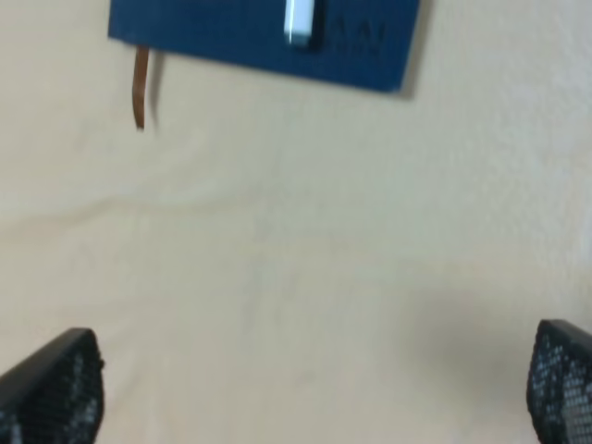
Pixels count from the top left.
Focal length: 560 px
### does the camera sit more than 460mm from pixel x=85, y=64
No

### How far is pixel x=247, y=175 from where the picture was taken? Answer in a sentence.
It's roughly 329mm from the lens.

### Judging from the image, how far is pixel x=576, y=37 from pixel x=540, y=291? Tell me briefly.
Estimated: 151mm.

### Estimate how far from the lens pixel x=540, y=291 is. Tell me briefly.
349mm, roughly.

### Taking depth into account, what's the distance between pixel x=441, y=146 and pixel x=157, y=169? Answer in a sentence.
They're about 167mm apart.

